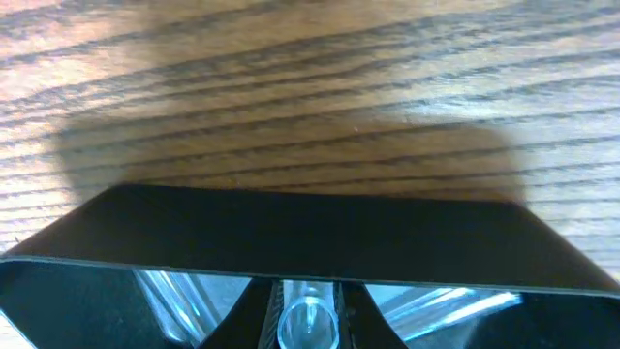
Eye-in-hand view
the spot at pixel column 524, row 110 distance from lens - 95mm
d_depth(the spot at pixel column 511, row 297, the spot at pixel column 360, row 241) - 39mm
depth at the spot at pixel column 108, row 53 - 95mm
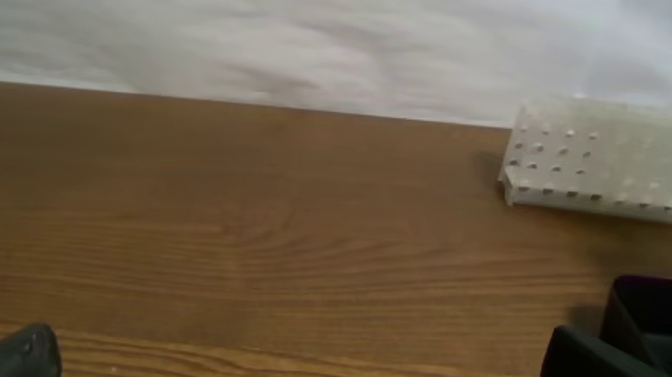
the spot at pixel column 399, row 276 distance from lens - 381mm
d_depth(the white wall near column 278, row 2, the pale perforated block near column 608, row 160) - 91mm
depth at the spot at pixel column 303, row 330 - 326mm
